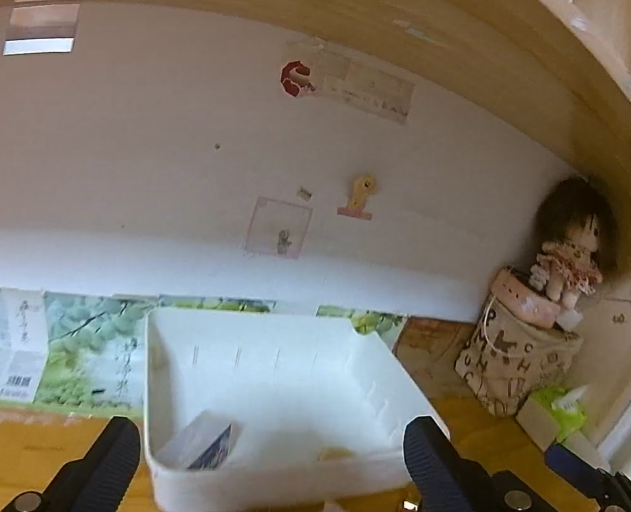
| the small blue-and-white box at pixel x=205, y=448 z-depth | 0.299 meters |
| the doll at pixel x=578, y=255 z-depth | 0.550 meters |
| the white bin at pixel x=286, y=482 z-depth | 0.291 meters |
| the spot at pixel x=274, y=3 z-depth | 0.323 meters |
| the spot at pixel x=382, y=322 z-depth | 0.573 meters |
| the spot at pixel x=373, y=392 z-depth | 0.503 meters |
